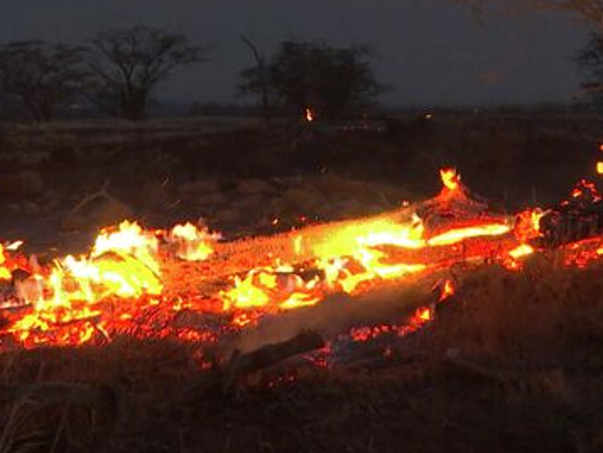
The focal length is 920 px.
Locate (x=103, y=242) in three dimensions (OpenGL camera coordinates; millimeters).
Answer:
(-1891, -154, -8708)

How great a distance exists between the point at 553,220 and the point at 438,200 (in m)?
1.90

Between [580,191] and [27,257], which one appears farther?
[580,191]

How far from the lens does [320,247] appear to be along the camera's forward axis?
8995mm

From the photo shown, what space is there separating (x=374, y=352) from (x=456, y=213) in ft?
12.9

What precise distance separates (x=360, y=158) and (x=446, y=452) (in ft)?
59.2

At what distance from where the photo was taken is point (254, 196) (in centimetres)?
1466

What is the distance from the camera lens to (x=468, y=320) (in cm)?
539

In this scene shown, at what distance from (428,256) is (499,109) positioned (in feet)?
121

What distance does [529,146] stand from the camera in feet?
75.0

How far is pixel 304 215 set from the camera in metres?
13.0

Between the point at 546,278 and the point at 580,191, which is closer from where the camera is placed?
the point at 546,278

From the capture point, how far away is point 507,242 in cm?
804

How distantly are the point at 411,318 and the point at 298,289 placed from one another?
4.04 feet

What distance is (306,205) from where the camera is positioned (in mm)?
13511

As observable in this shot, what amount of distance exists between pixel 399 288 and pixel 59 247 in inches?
228

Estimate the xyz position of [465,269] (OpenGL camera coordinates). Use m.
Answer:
(1.23, -0.32, -6.93)

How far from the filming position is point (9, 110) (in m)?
55.0

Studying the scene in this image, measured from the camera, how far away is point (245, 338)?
5.77 m

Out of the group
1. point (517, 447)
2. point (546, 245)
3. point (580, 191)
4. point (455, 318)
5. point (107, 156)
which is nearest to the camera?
point (517, 447)

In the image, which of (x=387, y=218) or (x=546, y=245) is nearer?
(x=546, y=245)

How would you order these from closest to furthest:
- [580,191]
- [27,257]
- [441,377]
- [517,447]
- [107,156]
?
[517,447]
[441,377]
[27,257]
[580,191]
[107,156]

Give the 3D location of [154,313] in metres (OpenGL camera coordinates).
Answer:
(-1.02, -0.60, -6.34)
